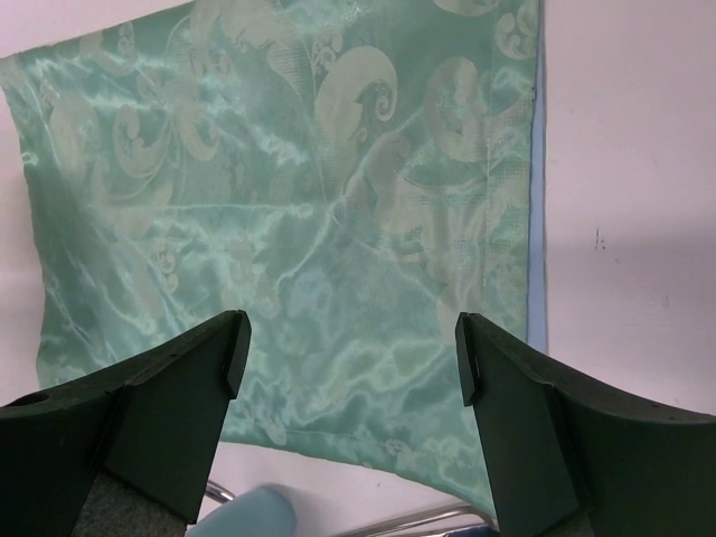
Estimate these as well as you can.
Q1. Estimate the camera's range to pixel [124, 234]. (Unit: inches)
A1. 17.4 inches

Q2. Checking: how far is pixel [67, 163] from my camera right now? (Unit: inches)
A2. 18.3 inches

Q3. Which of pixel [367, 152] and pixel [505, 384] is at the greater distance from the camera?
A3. pixel [367, 152]

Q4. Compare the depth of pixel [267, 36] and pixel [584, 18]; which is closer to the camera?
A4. pixel [584, 18]

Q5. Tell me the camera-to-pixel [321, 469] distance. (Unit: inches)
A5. 15.3 inches

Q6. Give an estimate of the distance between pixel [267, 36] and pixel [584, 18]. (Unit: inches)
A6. 9.0 inches

